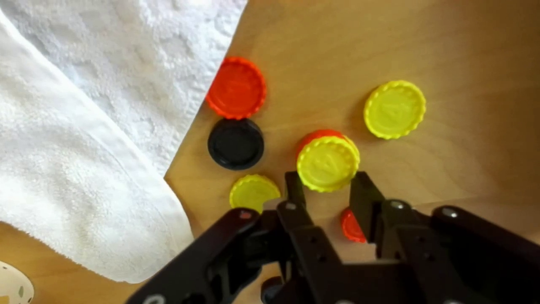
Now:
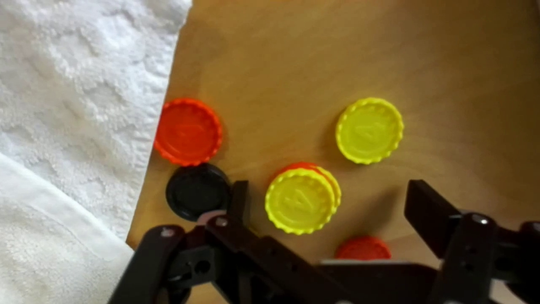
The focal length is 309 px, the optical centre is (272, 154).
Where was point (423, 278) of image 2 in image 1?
on the gripper
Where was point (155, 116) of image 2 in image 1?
[214, 71]
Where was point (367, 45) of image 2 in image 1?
[409, 32]
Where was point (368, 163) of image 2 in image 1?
[387, 138]
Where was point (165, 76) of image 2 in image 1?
[229, 35]
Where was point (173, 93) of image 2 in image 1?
[230, 52]
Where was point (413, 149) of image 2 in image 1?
[429, 131]
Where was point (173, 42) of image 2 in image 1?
[242, 6]
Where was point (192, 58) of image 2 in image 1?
[251, 21]
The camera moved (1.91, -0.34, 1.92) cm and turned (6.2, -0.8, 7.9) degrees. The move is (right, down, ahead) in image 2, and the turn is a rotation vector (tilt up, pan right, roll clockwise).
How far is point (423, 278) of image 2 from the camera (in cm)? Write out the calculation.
Same point in image 1: it moves with the camera, so can't triangulate
Depth by eye ≈ 8.9 cm
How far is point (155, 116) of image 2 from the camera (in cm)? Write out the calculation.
Same point in image 1: (214, 71)
Lens distortion: small
With the camera's turn undone = (214, 71) rotated by (-6.2, 0.8, -7.9) degrees = (211, 114)
Parallax in x = 211 − 155 = 56 px
Pixels from centre = 211 − 272 = -61 px
Depth = (focal length × move right − pixels from centre × move ahead) ÷ parallax = (309 × 1.91 − (-61) × 1.92) ÷ 56 = (590.19 − (-117.12)) ÷ 56 = 707.31 ÷ 56 = 12.6 cm
